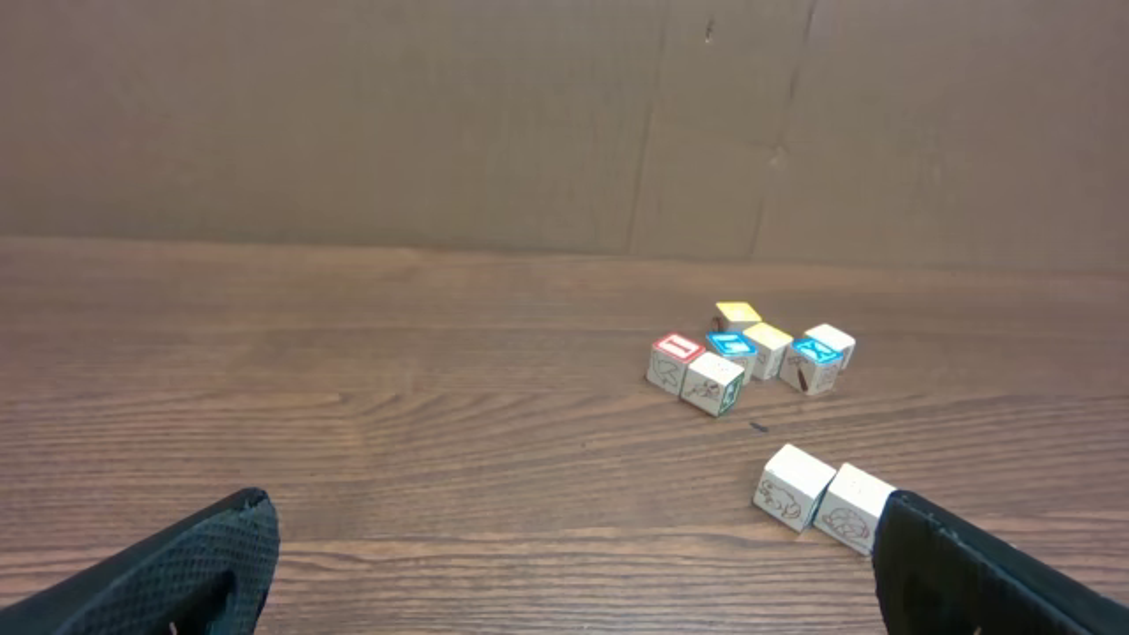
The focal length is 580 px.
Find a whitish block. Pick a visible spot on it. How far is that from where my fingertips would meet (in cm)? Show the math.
Where the fingertips would meet: pixel (560, 521), depth ≈ 9.5 cm
Whitish block: pixel (798, 475), depth ≈ 31.4 cm
Ahead = object depth − fingertip depth = 31.4 − 9.5 = 21.9 cm
Right of the fingertips ≈ 12.9 cm
Down from the fingertips ≈ 5.2 cm
Distance = √(ahead² + right² + down²) = √(21.9² + 12.9² + 5.2²) = 25.9 cm
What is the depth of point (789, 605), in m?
0.276
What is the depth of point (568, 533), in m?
0.303
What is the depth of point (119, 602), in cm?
6.0
